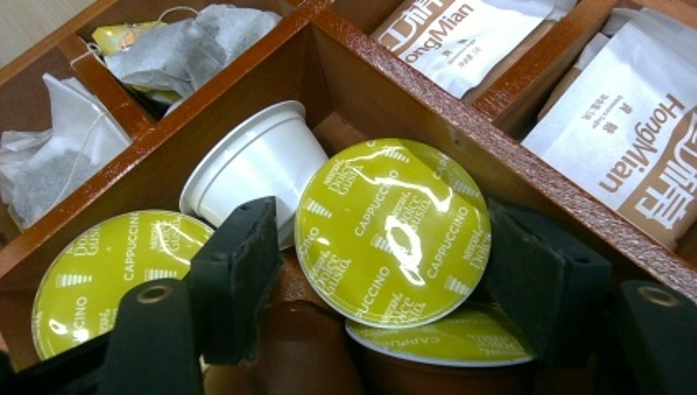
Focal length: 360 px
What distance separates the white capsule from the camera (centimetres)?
Approximately 10.1 cm
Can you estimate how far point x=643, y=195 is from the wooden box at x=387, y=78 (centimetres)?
Approximately 7.3 cm
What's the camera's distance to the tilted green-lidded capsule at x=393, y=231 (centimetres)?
Approximately 9.5 cm
